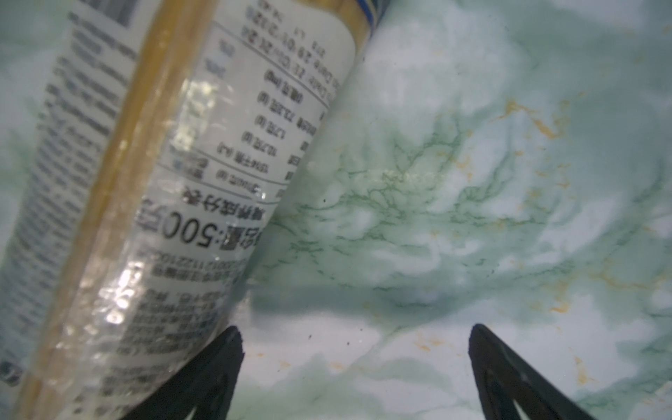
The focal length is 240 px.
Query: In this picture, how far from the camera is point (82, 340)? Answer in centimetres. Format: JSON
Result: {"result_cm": 6.5}
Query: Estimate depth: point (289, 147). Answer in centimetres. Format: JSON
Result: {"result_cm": 6.7}
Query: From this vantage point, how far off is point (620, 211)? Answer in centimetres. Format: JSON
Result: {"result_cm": 10.6}
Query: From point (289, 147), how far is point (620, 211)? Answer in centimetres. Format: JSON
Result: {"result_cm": 14.6}
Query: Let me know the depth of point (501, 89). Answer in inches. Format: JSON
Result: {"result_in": 3.7}
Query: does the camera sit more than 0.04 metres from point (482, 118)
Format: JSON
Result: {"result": true}
